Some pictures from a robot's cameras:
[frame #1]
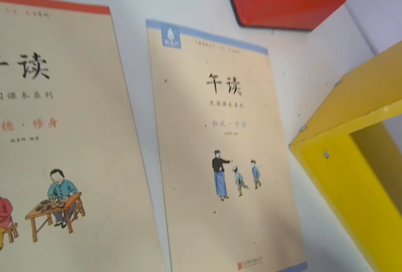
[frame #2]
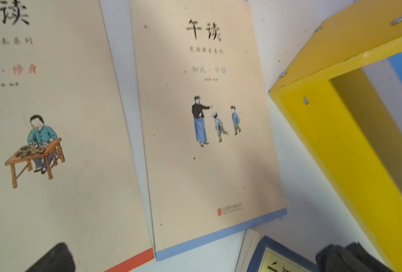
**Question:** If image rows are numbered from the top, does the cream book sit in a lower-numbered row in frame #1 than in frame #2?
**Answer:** No

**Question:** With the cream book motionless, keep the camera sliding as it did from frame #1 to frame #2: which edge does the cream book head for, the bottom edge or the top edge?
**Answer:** The top edge

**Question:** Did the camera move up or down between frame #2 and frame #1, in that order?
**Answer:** Up

